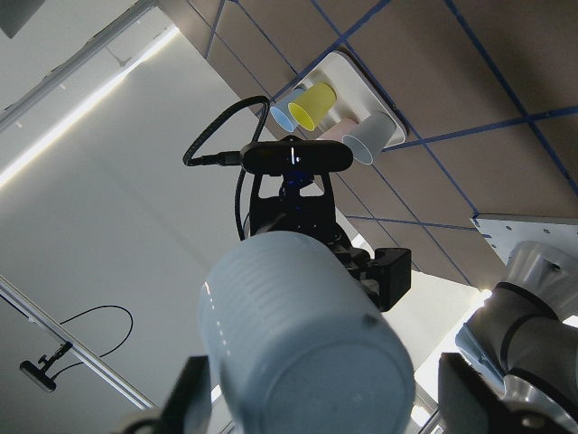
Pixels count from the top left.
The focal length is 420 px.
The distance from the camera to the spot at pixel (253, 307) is 14 cm.
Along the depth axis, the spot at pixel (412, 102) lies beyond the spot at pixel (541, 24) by 27 cm.
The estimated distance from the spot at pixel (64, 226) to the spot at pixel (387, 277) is 231 cm.
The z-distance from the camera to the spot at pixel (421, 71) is 65 cm.
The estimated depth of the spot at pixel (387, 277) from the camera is 24 cm.
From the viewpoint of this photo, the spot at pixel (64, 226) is 219 cm away.
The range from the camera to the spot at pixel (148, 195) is 228 cm.
